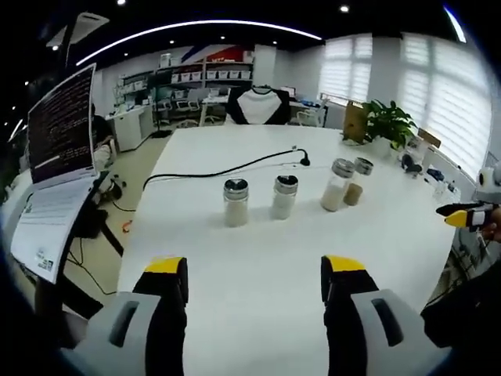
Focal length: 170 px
Stitching this image onto the left end of a panorama, would the jar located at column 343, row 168 sit nearer the stitch line than the far edge? -> Yes.
Suppose the jar is centered in the frame; which way should the camera turn to center the small seasoning bottle located at column 236, row 192 instead, left or right? -> Left.
Suppose the robot is aiming for the potted plant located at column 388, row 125 but is positioned above the small seasoning bottle located at column 236, row 192 by mistake. To fix this, should it move right or left? -> Right.
Pulled directly away from the camera, would the potted plant lead the way ahead of the small seasoning bottle located at column 236, row 192? -> Yes.
